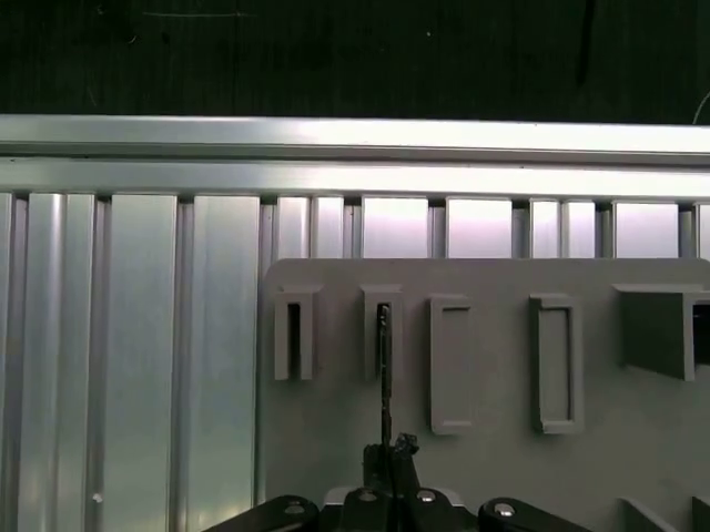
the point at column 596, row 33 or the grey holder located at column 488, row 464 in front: the grey holder located at column 488, row 464
